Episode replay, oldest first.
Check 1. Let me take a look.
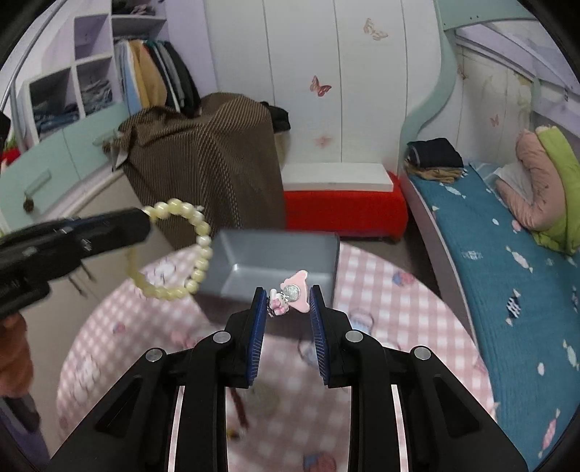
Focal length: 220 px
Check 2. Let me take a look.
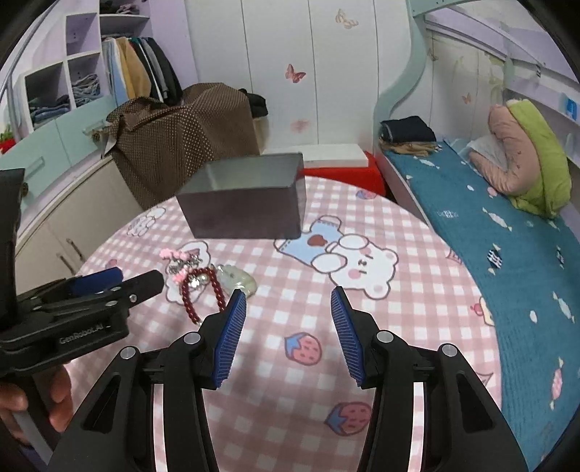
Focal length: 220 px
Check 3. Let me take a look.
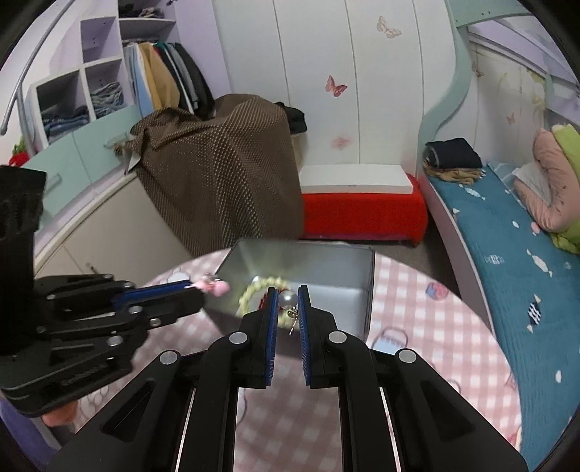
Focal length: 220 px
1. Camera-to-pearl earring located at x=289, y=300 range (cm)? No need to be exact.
13 centimetres.
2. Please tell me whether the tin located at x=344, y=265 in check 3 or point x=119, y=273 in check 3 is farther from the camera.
Point x=119, y=273 in check 3.
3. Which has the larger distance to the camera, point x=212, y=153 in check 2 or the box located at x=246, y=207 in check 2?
Point x=212, y=153 in check 2.
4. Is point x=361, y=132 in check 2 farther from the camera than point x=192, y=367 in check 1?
Yes.
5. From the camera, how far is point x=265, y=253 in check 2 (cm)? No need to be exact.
25 centimetres.
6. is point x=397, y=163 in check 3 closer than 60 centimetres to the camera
No.
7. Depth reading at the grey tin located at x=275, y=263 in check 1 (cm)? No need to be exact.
29 centimetres.
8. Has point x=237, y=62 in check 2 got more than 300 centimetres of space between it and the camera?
No.
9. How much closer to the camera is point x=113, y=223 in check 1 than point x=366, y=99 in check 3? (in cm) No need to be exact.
96 centimetres.
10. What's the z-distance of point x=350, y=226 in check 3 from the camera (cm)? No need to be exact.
122 centimetres.
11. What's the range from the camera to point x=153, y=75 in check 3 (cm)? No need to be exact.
71 centimetres.
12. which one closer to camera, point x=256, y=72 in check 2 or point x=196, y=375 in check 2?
Point x=196, y=375 in check 2.
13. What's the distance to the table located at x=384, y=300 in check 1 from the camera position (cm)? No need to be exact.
24 centimetres.
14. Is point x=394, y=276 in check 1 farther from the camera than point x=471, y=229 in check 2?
No.
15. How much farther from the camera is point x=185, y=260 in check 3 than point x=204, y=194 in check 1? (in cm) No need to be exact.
37 centimetres.
